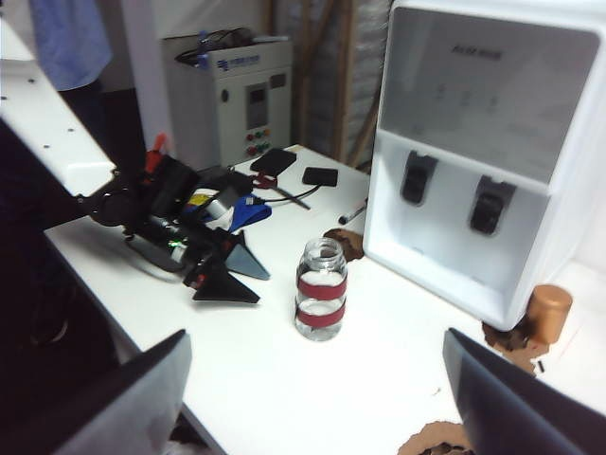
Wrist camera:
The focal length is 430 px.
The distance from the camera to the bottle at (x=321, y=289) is 51.4 cm.
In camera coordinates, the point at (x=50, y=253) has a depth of 141.0 cm.
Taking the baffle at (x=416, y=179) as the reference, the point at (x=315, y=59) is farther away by 171.0 cm.
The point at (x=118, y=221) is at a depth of 56.8 cm.
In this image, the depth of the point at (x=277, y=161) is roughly 100.9 cm.
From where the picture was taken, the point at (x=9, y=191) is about 123.5 cm away.
